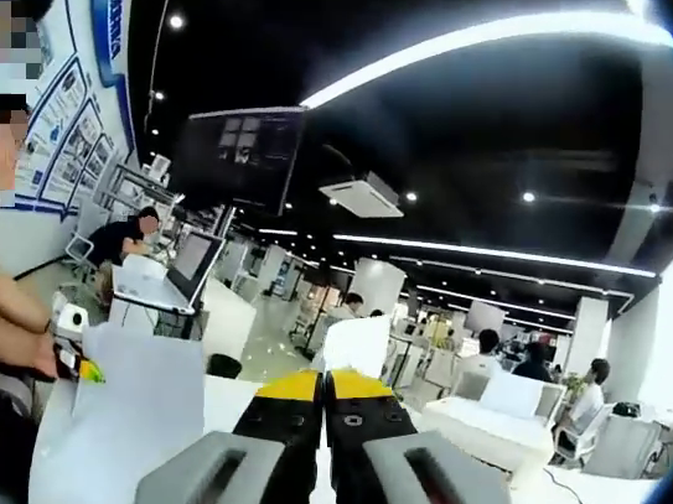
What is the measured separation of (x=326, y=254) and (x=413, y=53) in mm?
4776

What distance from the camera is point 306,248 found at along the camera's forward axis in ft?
18.456

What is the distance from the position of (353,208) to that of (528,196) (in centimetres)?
245.9

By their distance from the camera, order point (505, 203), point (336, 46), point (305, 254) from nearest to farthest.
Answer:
point (336, 46) < point (505, 203) < point (305, 254)

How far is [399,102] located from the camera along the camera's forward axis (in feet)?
6.829

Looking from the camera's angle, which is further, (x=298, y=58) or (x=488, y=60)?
(x=298, y=58)

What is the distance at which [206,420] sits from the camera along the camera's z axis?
0.404 metres

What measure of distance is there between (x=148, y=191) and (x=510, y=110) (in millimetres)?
5719

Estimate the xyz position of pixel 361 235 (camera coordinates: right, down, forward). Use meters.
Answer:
(0.517, -0.335, 5.423)

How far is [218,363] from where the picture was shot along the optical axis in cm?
172.5

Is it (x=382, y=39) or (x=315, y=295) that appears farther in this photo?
(x=315, y=295)

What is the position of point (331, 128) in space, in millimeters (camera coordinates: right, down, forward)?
(-45, -1412, 2740)

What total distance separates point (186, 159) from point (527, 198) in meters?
2.775

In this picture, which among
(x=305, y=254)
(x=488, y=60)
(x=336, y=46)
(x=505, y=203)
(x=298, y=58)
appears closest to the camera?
(x=488, y=60)

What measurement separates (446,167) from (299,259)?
3.578 metres

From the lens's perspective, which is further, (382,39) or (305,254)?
(305,254)

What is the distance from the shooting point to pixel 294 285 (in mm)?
5172

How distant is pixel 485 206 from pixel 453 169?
795mm

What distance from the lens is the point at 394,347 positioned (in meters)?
3.315

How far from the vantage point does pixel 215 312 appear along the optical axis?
1.855m

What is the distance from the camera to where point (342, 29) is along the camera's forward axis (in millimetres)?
1471

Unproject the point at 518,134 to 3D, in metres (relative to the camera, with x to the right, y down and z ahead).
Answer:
(1.689, -1.074, 1.786)

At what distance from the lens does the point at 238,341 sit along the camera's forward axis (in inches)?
77.96
